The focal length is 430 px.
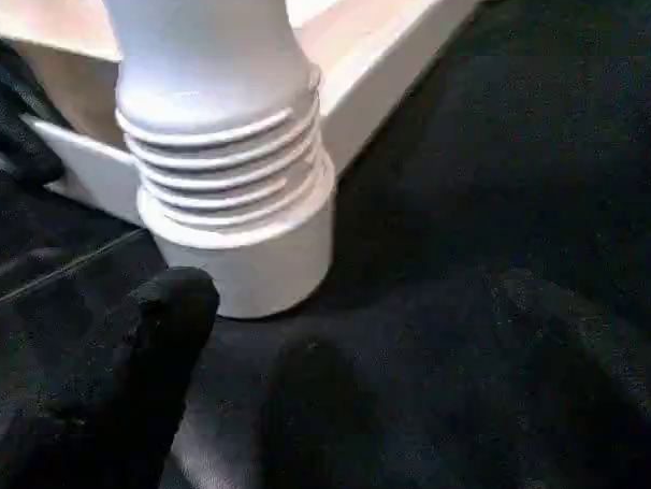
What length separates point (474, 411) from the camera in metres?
0.125

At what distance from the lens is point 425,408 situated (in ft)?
0.414

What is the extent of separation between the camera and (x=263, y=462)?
11.7 cm

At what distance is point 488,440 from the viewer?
0.391 ft

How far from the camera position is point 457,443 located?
119mm

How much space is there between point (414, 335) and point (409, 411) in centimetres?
2.6

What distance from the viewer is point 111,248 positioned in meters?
0.177

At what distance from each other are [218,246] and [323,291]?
0.156 feet

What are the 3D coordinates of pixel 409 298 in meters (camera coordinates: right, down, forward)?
(0.031, 0.019, 0.153)

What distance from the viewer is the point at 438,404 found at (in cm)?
12.7

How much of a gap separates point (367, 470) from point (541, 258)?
0.337 ft

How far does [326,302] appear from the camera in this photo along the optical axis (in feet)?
0.505

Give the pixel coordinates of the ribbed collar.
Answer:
(228, 164)

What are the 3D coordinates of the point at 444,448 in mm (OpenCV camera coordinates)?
(33, 58, 118)
